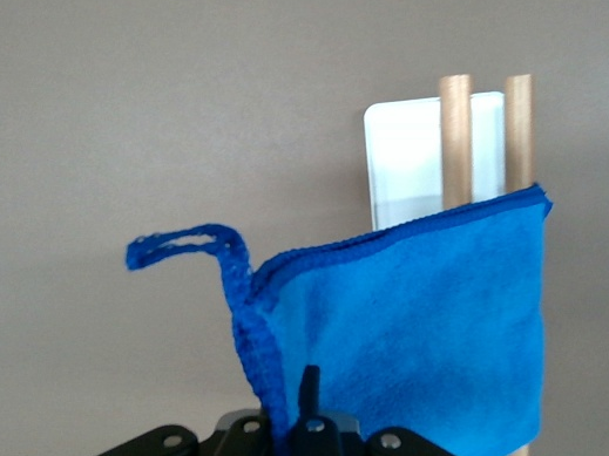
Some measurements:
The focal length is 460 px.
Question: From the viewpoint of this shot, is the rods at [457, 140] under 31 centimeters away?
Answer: yes

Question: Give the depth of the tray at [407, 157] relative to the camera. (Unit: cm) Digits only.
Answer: 34.7

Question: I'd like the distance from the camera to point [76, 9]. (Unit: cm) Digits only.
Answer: 35.4

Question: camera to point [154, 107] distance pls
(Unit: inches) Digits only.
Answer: 14.2

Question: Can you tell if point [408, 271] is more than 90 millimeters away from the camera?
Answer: yes

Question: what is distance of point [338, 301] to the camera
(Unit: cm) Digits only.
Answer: 17.0

